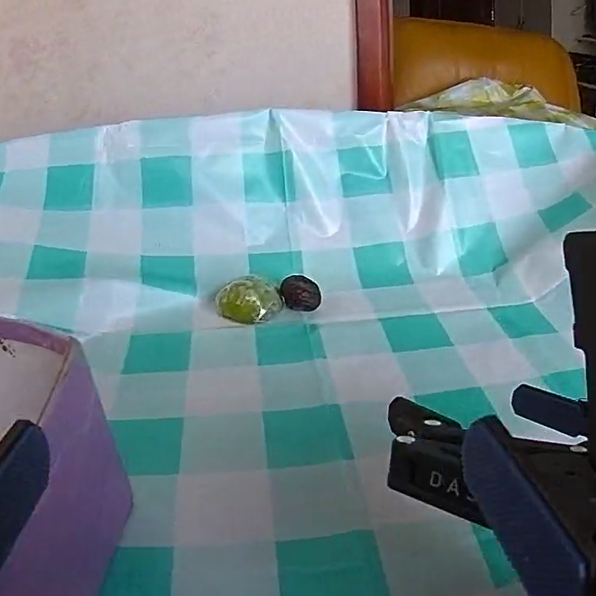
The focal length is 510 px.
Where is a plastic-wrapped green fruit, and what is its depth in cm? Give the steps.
Pixel: (248, 300)
Endpoints: (220, 315), (274, 288)
Apparent span = sqrt((274 - 220)^2 + (315 - 288)^2) = 60 px
True span ≈ 5.7 cm
Depth = focal length * true span / apparent span = 510 * 5.7 / 60 = 48.5 cm
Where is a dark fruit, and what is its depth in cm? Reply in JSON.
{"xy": [298, 293], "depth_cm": 47.1}
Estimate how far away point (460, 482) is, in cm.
15.9
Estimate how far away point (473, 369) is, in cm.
38.4
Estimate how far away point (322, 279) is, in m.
0.527
